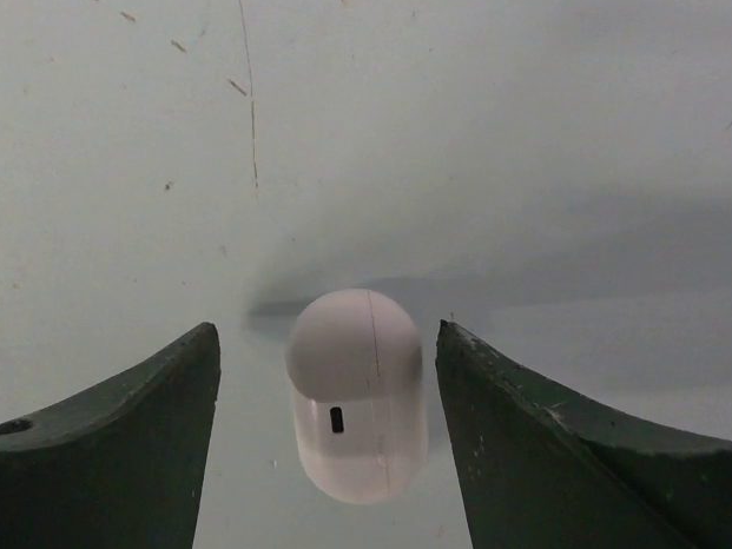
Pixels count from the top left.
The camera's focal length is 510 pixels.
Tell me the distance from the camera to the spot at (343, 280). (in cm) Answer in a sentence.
The estimated depth of the spot at (343, 280) from the camera is 15.7cm.
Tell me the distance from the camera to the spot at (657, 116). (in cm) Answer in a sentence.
The estimated depth of the spot at (657, 116) from the camera is 15.4cm.
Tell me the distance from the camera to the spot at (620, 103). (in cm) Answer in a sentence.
The estimated depth of the spot at (620, 103) from the camera is 15.2cm.
